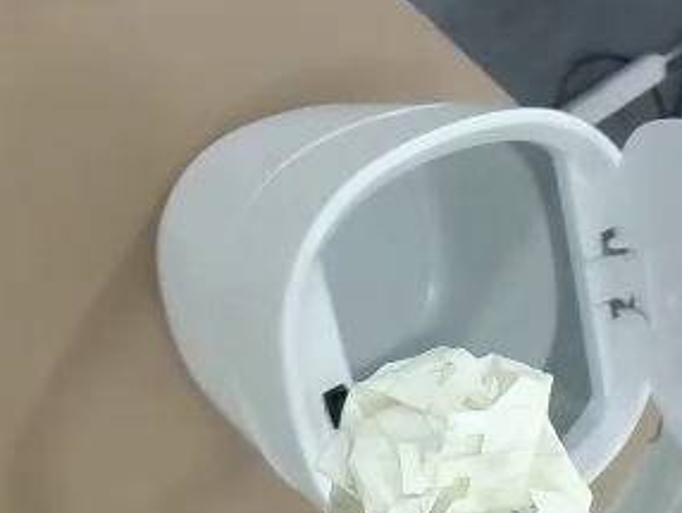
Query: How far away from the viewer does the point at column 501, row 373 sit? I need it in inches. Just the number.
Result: 5.4
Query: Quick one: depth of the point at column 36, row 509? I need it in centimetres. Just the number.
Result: 32.9
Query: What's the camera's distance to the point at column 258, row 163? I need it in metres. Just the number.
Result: 0.275
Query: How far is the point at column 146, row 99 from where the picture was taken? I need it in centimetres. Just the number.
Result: 32.3
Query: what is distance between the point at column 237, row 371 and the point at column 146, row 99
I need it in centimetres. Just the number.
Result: 12.6
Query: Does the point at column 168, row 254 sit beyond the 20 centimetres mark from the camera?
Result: Yes
